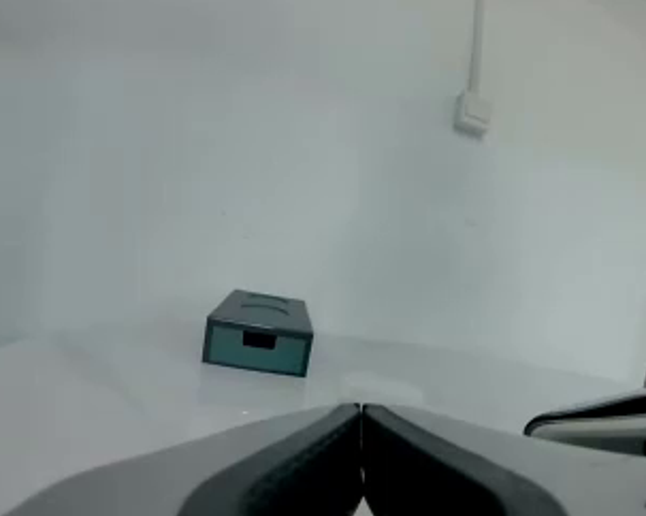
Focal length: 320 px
<question>Answer this for the image: pixel [438, 372] closer to the camera than pixel [75, 340]? Yes or no?</question>
<answer>no</answer>
<question>In this photo, does pixel [139, 203] lie less than 40 cm from the point the shot was taken from? Yes or no?</question>
<answer>no</answer>
<question>How far away from the viewer does pixel [521, 378] sit? Give it in cm. Leave out the unit.</question>
<answer>57.8</answer>
<question>How far into the scene is pixel [480, 35], counting from the camera? Give it in cm. Leave out the unit.</question>
<answer>71.2</answer>
<question>What is the distance between the camera and pixel [491, 84]? Give it in cm. Leave out the unit.</question>
<answer>72.3</answer>
<question>depth from camera for pixel [158, 99]
Give it in cm. Leave out the unit.</question>
<answer>63.8</answer>
<question>If I drew a straight line from pixel [438, 372] to pixel [139, 203], how long would it be? Give it in cm. Leave out the unit.</question>
<answer>69.5</answer>
